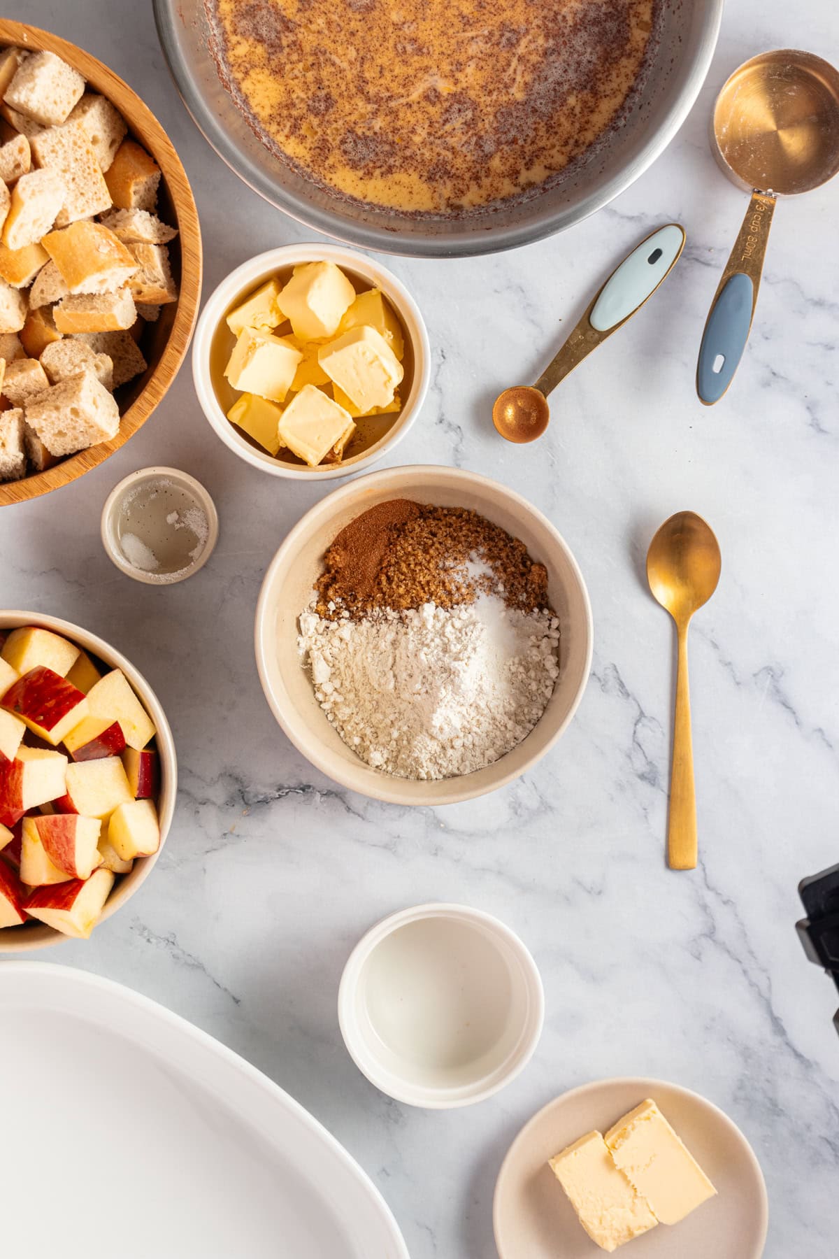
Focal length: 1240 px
Is the white ceramic ramekin seen at (x=253, y=281) more distant from the camera than 31 cm? True or false? true
If you stretched a string from the white ceramic ramekin seen at (x=253, y=281) straight to the butter pat seen at (x=658, y=1164), how long would it be, in cm? Roughly is fine. 39 cm
Camera distance of the beige ceramic bowl seen at (x=298, y=594), in cm? Roughly is fine. 50 cm
What distance separates the point at (x=18, y=257) from the camera, in cm? Roughly is fine. 43 cm
